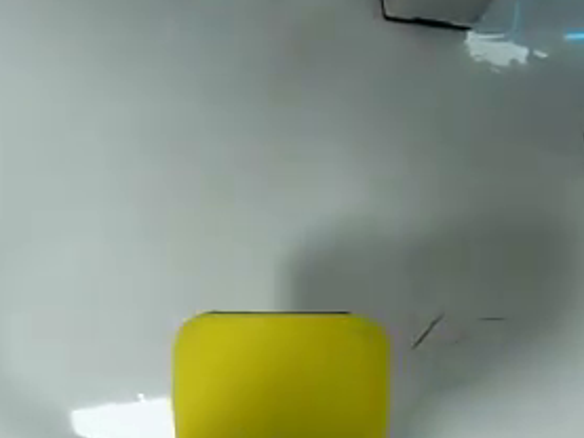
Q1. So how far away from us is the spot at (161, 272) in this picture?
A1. 6.9 in

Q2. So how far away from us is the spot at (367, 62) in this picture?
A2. 7.6 in

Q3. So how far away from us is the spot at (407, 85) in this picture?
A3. 7.5 in

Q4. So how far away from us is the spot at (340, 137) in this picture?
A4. 7.3 in

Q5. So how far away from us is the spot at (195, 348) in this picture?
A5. 3.5 in

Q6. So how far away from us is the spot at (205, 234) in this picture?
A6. 7.0 in

